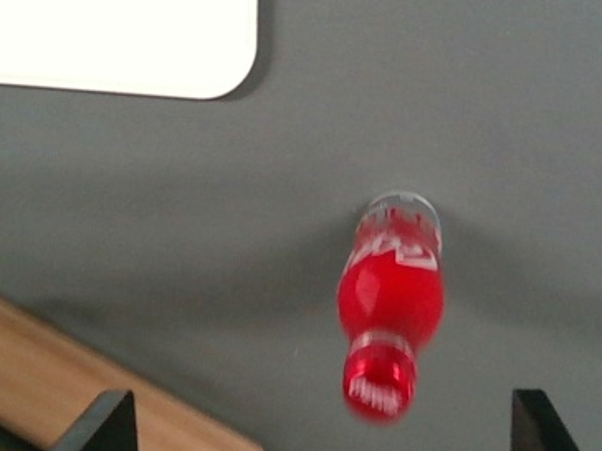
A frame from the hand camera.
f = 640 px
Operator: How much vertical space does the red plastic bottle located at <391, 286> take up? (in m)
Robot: 0.181
